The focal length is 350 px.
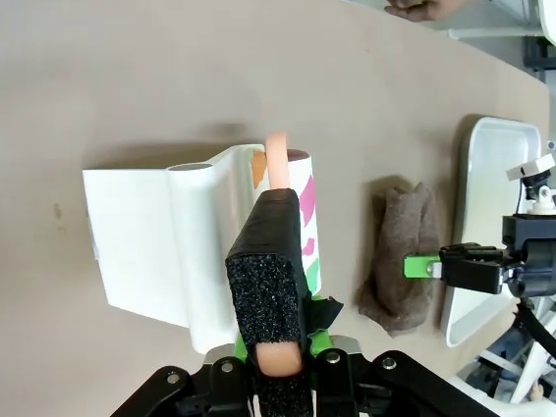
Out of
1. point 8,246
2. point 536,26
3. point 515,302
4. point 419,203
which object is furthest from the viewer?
point 536,26

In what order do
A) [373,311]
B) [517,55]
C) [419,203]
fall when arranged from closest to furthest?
[419,203]
[373,311]
[517,55]

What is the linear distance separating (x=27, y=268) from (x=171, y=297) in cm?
11.4

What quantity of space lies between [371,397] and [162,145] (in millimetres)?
215

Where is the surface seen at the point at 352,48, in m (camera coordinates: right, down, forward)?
(0.070, -0.155, 0.314)

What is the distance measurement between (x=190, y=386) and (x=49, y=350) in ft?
0.68

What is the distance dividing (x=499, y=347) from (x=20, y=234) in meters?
2.55

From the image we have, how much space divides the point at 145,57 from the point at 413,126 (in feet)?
0.95

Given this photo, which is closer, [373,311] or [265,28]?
[265,28]

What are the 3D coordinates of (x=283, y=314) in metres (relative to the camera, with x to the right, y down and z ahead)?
(0.002, 0.031, 0.101)

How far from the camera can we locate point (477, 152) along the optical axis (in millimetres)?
467

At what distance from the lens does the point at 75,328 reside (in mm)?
234

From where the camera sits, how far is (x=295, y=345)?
0.342 ft

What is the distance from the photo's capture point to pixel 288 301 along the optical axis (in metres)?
0.10

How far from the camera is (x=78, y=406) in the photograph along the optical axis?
0.794 feet

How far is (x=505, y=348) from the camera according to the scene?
1.87 m

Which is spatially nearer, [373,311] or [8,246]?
[8,246]

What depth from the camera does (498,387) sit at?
73.67 inches

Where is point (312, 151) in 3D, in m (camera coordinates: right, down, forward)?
(0.031, -0.051, 0.314)

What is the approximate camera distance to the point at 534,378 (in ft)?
5.70

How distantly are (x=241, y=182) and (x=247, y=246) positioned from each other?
10.1 cm

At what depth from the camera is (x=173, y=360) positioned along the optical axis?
284 millimetres

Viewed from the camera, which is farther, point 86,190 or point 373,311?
point 373,311
